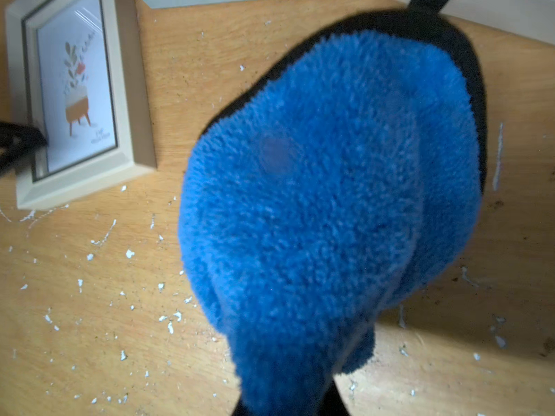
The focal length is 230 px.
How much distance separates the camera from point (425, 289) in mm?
124

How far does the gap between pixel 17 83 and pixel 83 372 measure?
0.27 meters

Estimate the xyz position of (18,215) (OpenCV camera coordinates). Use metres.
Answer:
(-0.275, 0.007, 0.244)

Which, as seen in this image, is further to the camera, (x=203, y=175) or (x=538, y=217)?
(x=538, y=217)

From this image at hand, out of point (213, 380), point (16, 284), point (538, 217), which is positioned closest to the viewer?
point (538, 217)

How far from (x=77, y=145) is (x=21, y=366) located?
0.722 feet

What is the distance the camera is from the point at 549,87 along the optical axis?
0.11 m

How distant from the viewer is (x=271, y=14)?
0.16m

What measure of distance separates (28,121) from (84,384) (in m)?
0.23

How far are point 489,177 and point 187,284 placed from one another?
193mm

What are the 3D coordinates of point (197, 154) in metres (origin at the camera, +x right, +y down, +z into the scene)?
(-0.027, -0.017, 0.079)

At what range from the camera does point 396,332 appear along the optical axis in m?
0.13

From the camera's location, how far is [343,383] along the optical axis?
0.443 feet

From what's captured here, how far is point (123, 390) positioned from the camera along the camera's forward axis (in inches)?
7.44

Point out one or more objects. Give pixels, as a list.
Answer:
- cloth (332, 201)

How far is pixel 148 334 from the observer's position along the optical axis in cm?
18.2

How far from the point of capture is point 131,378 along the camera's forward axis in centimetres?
18.6

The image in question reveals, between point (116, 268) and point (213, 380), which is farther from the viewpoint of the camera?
point (116, 268)
